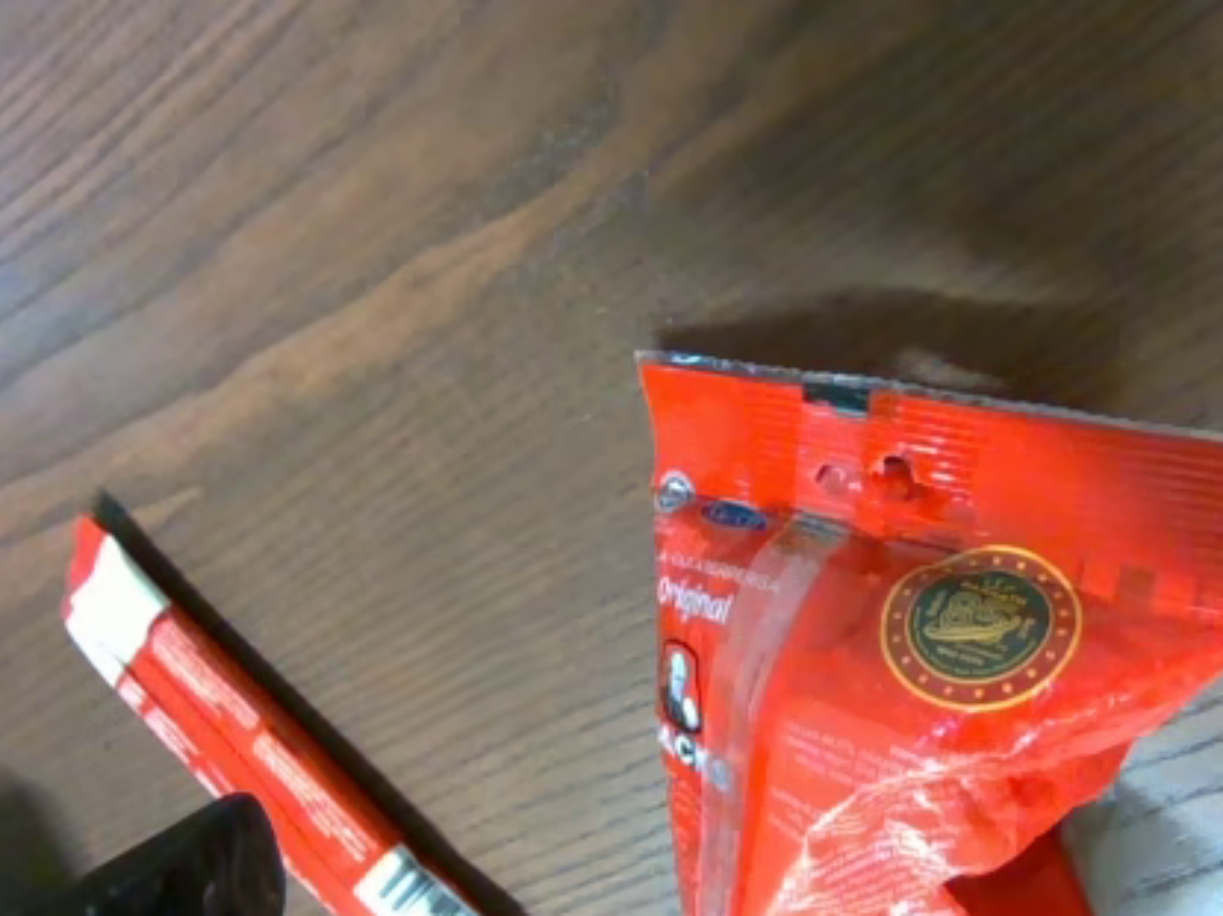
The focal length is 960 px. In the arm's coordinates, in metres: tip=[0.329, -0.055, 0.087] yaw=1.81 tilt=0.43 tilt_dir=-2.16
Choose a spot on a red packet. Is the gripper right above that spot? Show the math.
Red packet: pixel (968, 569)
Where the gripper would land: (821, 723)
Gap right in the picture ≈ 0.019 m
Gap up in the picture ≈ 0.022 m
Picture right, in the arm's axes = (cos(yaw), sin(yaw)) = (cos(1.81), sin(1.81)) = (-0.237, 0.972)
Picture up, in the arm's axes = (-sin(yaw), cos(yaw)) = (-0.972, -0.237)
Move = gap right × picture right + gap up × picture up = 0.019 × (-0.237, 0.972) + 0.022 × (-0.972, -0.237) = (-0.026, 0.013) m
Goal = tip + move = (0.329, -0.055) + (-0.026, 0.013) = (0.303, -0.042) m
Length of the move = √((-0.026)² + 0.013²) = 0.029 m
Lined up (within 0.02 m)? 0.029 ≥ 0.02, so no
